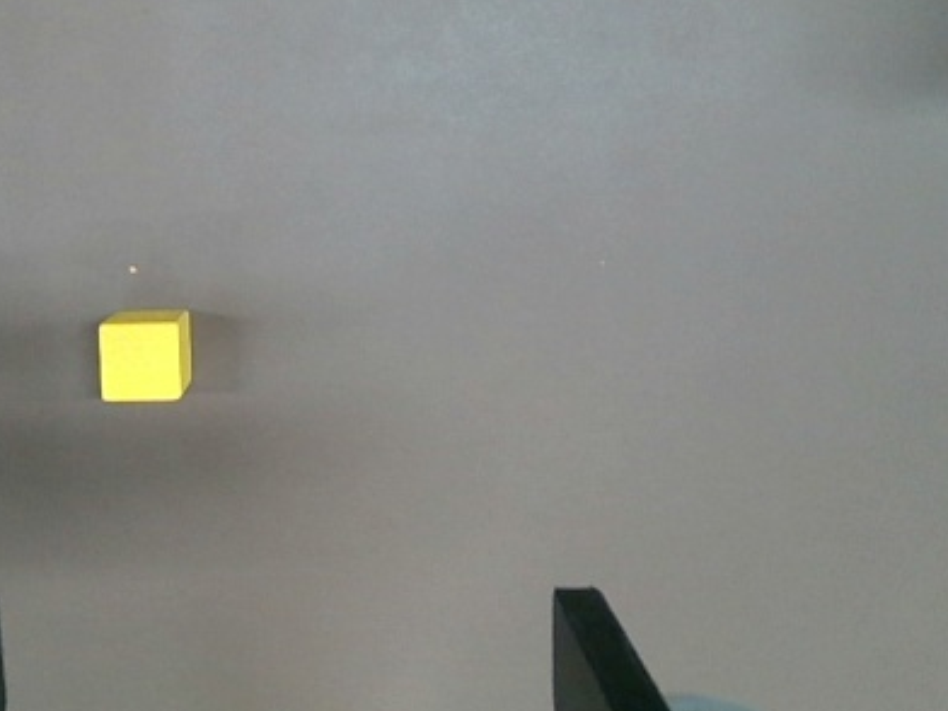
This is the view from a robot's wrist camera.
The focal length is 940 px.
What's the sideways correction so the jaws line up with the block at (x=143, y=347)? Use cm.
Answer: left: 10.4 cm
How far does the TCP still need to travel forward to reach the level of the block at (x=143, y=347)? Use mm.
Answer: 401 mm
